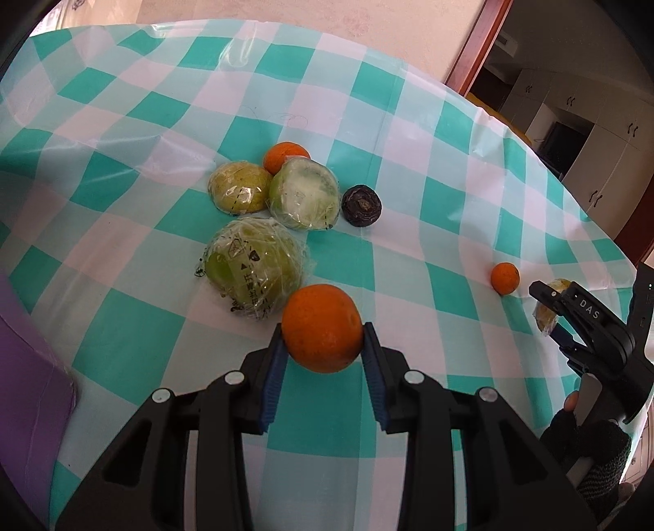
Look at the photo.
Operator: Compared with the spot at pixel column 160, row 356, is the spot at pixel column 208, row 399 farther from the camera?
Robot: No.
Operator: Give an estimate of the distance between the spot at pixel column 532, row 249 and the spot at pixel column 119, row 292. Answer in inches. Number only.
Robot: 17.7
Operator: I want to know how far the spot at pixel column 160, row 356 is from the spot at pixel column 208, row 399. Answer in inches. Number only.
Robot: 2.6
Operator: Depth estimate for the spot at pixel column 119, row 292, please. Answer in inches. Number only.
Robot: 4.4
